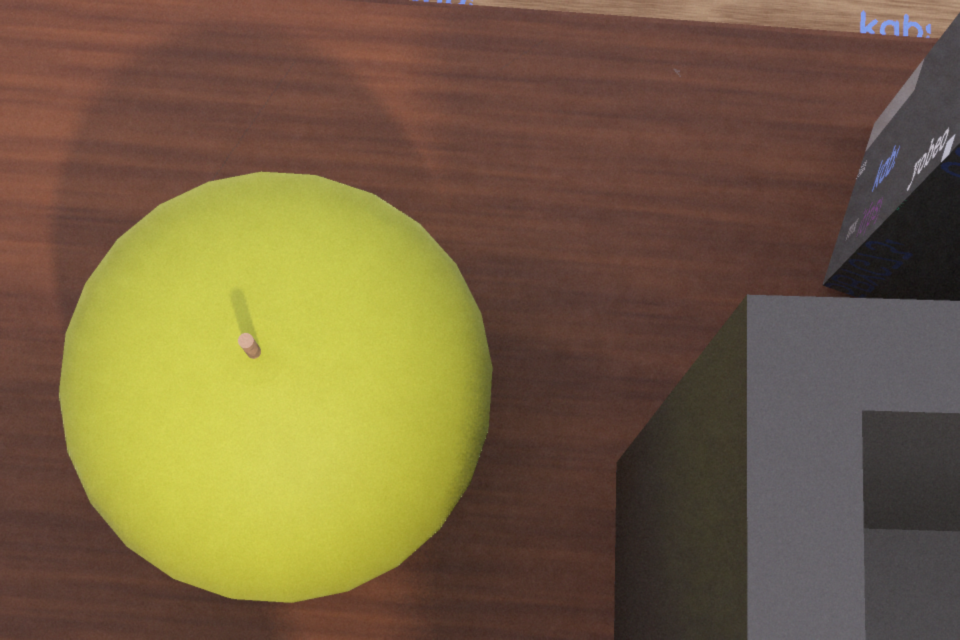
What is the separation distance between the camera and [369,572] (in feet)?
0.991

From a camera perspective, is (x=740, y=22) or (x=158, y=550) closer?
(x=158, y=550)

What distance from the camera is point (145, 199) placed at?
0.362 meters

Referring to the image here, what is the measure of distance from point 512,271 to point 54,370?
0.101m

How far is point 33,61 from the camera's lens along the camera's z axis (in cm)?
36.8

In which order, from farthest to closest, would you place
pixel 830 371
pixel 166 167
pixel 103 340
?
pixel 166 167 > pixel 103 340 > pixel 830 371

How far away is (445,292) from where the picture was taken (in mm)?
299

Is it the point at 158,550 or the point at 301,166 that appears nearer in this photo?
the point at 158,550

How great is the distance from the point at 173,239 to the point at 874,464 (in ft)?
0.421

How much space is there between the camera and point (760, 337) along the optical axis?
7.23 inches

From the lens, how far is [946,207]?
286 mm

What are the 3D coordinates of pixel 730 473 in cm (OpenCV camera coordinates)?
(2.9, 1.8, 19.2)

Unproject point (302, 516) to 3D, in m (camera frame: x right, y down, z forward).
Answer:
(-0.030, 0.034, 0.283)

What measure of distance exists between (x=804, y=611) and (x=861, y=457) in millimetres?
18

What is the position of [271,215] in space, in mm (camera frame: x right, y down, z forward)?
(-37, -18, 291)

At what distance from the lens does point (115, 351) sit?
0.286 metres

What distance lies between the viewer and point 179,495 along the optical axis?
282mm

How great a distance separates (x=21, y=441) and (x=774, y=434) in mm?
214

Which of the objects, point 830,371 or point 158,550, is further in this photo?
point 158,550

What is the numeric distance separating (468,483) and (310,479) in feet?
0.137

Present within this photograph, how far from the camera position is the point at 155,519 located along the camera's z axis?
28.7cm

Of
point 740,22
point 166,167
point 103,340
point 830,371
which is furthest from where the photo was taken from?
point 740,22

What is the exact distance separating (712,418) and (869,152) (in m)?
0.165
